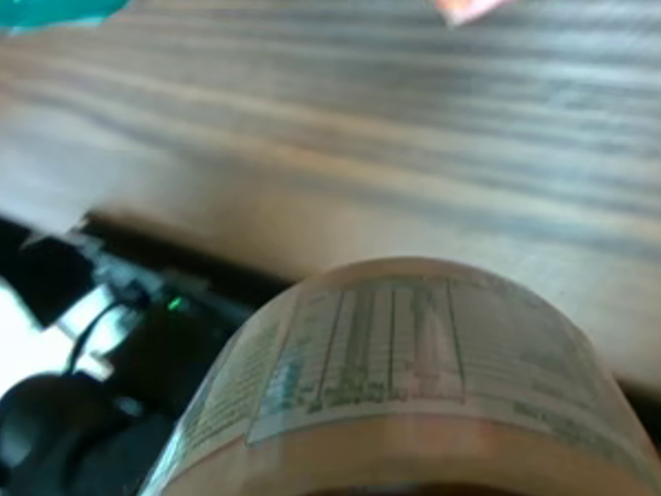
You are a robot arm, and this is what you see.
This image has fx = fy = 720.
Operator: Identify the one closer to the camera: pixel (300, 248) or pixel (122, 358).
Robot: pixel (300, 248)
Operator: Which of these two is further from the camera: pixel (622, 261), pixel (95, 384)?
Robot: pixel (95, 384)
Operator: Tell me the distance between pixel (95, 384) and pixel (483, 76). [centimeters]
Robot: 30.1 cm
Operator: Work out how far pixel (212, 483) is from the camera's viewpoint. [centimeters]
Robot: 6.9 cm
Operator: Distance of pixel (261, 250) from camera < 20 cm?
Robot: no
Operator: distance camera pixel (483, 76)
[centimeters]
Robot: 19.2 cm
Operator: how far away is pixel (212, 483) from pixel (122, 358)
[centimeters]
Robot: 36.7 cm
